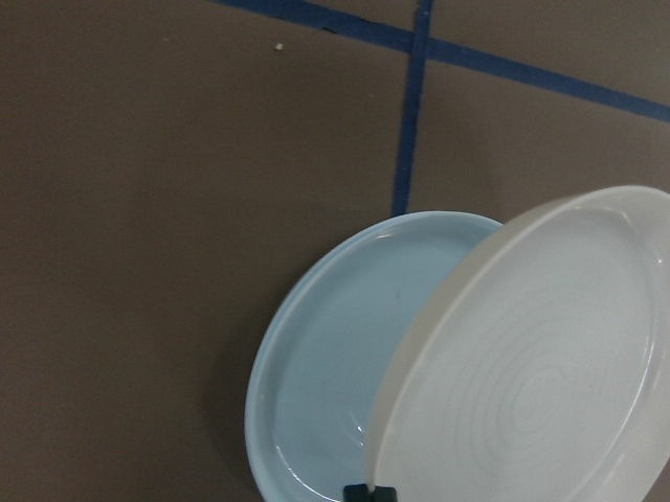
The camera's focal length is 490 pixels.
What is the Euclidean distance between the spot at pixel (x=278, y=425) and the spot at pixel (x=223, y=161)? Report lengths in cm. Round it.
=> approx. 13 centimeters
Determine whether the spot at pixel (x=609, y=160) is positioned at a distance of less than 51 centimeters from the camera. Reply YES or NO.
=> YES
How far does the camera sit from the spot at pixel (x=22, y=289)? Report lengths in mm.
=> approx. 185 millimeters
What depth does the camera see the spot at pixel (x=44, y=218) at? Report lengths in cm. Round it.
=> approx. 18 centimeters
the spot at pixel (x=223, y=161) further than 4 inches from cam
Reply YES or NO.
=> YES
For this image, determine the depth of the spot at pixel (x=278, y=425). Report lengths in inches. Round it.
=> approx. 9 inches
